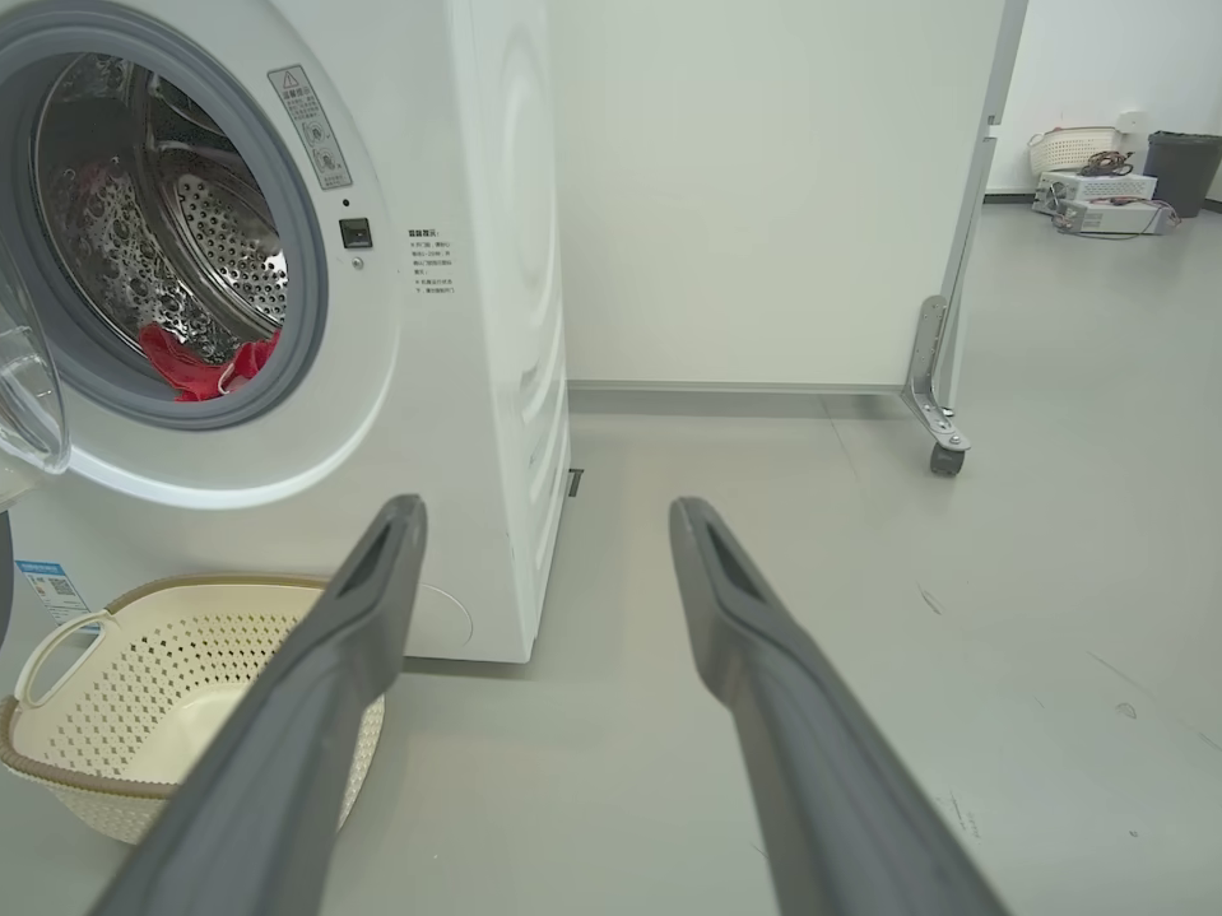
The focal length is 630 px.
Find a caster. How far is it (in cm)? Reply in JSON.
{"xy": [946, 459], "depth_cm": 94.1}
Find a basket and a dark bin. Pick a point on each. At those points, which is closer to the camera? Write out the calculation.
Basket: pixel (1059, 149), depth ~ 237.5 cm
Dark bin: pixel (1183, 153), depth ~ 202.6 cm
Compare the depths: 202.6 < 237.5
Answer: dark bin
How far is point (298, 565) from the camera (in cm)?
63.0
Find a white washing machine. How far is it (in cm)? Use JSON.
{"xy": [311, 130], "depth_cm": 42.2}
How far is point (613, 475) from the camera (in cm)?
103.4
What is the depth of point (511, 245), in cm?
53.1
